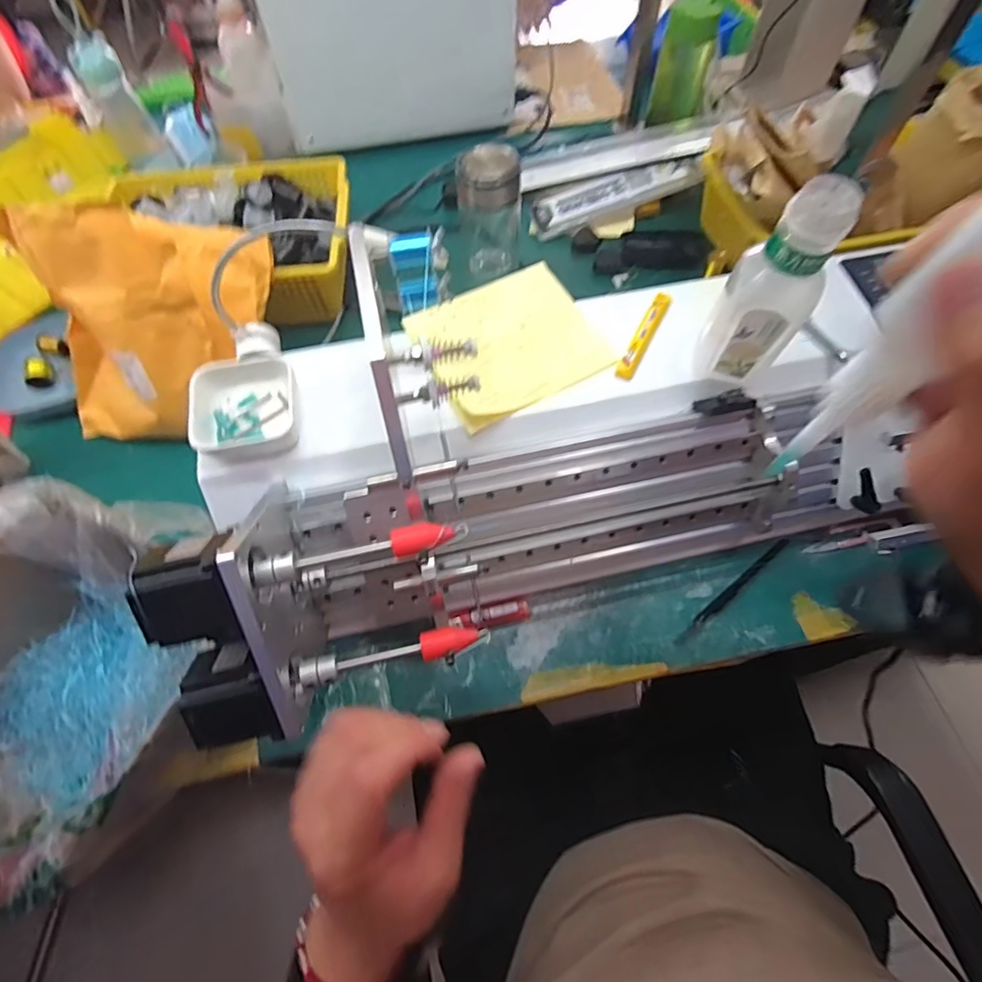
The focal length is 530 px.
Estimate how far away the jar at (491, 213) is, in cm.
61.3
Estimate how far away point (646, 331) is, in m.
0.468
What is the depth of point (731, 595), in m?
0.497
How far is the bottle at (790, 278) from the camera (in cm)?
39.0
